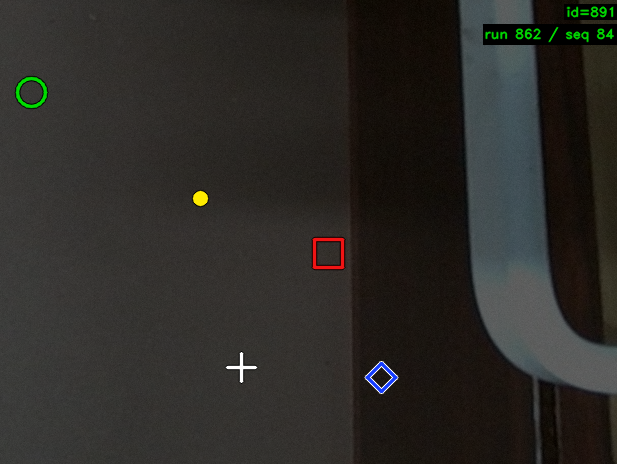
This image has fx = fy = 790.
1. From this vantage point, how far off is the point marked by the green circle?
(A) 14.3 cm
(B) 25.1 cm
B
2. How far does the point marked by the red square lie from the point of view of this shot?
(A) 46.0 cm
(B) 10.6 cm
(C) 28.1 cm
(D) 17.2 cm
C
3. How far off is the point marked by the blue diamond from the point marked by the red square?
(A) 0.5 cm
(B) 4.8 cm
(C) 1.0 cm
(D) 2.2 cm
B
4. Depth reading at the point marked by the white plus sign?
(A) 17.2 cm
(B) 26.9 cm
B
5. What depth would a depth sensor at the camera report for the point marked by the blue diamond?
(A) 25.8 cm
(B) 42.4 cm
A
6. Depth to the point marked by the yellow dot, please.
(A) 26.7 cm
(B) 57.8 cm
A
